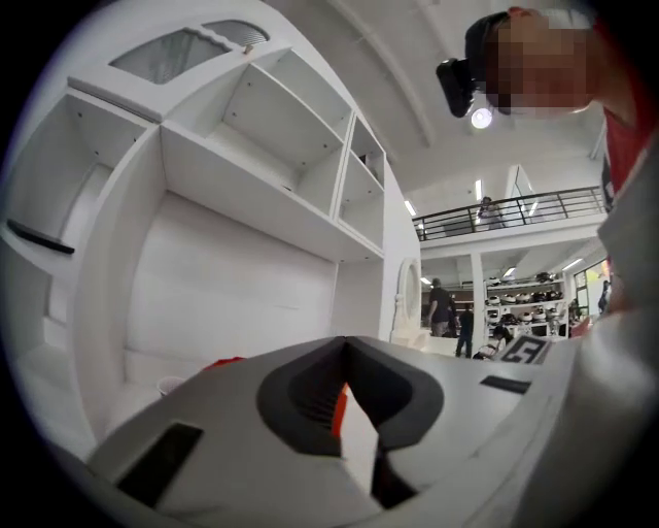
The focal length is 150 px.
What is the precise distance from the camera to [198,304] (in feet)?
1.044

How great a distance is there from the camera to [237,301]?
15.61 inches

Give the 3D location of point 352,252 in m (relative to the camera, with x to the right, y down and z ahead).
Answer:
(0.063, -0.040, 0.530)

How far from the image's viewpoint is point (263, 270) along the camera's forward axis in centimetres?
46.3

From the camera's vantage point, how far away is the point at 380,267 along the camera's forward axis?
0.562m

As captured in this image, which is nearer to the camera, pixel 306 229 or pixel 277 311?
pixel 306 229

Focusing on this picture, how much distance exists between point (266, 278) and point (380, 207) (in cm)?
52.6

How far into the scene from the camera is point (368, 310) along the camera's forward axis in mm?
545

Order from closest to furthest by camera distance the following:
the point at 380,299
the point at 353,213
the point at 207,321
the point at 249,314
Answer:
the point at 207,321, the point at 249,314, the point at 380,299, the point at 353,213

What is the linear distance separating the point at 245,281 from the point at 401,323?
122.3 cm

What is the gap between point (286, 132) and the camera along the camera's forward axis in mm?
408

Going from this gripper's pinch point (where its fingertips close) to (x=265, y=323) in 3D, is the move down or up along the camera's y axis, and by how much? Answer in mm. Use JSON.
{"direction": "down", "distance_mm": 135}

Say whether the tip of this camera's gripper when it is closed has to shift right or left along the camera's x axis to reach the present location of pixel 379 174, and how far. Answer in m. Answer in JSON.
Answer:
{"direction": "right", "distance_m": 0.208}

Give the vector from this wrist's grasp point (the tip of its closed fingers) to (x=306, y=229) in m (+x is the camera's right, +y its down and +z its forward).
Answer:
(-0.083, -0.146, 0.299)

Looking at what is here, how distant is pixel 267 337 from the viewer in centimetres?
44.7

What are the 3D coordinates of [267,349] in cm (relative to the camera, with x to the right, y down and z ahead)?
(-21.4, 27.3, 43.9)

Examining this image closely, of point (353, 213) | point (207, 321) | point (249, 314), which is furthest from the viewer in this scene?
point (353, 213)

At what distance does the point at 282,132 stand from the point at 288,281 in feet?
1.656

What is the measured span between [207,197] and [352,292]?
1.826 feet

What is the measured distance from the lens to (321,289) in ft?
2.082

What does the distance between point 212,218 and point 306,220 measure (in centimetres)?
26.9

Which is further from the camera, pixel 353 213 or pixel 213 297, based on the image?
pixel 353 213

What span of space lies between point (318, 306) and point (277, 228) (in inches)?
13.76

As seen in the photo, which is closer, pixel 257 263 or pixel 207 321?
pixel 207 321

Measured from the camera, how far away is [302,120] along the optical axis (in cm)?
36.6

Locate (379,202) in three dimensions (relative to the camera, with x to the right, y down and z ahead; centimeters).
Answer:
(19.6, -26.5, 63.6)

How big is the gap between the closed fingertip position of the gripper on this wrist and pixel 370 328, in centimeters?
46.2
